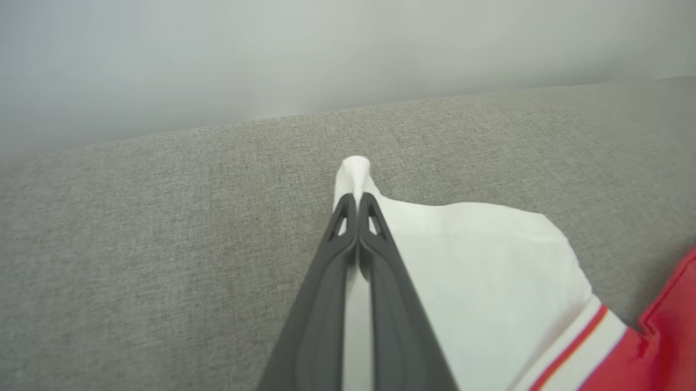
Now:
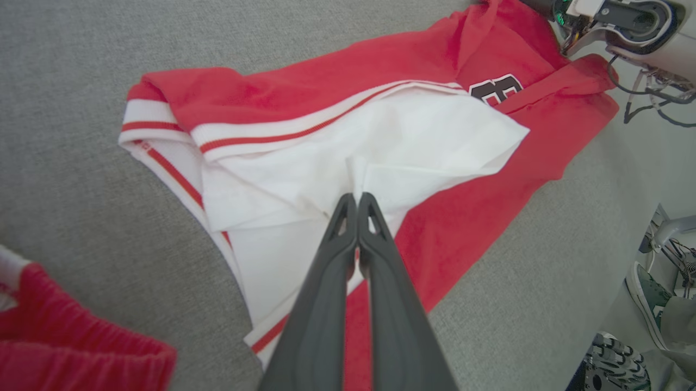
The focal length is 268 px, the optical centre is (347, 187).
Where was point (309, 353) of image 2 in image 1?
on the gripper
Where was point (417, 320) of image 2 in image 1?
on the gripper
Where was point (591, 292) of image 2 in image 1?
out of view
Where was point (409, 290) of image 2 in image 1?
on the gripper
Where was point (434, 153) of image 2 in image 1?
out of view
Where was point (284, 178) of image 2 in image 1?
out of view
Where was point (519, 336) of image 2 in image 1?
out of view
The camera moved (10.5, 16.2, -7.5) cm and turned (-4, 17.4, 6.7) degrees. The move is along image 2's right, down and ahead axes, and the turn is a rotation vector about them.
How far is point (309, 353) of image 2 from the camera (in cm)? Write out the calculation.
In image 1: it moves with the camera, so can't triangulate
Estimated depth: about 5.4 cm
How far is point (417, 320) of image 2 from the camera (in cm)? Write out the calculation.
In image 1: it moves with the camera, so can't triangulate
Estimated depth: about 6.0 cm
